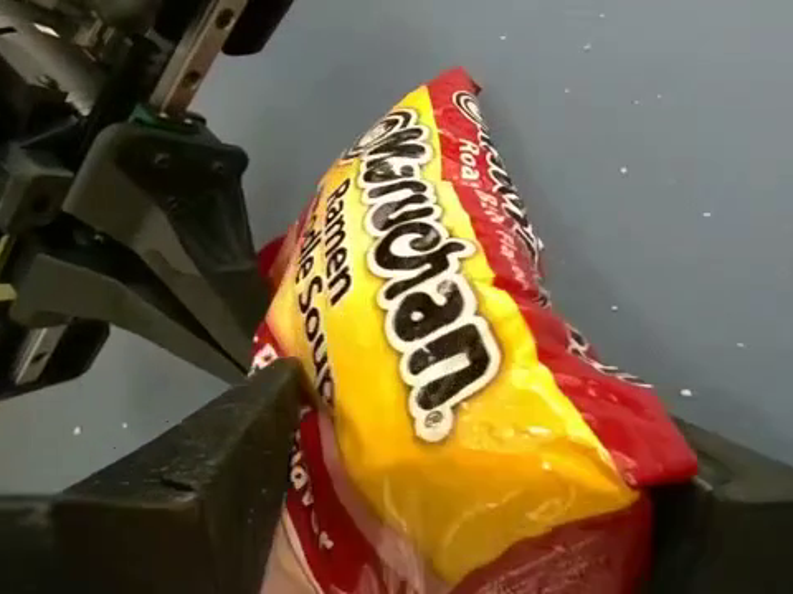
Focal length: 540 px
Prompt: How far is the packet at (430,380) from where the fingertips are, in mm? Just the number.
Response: 21

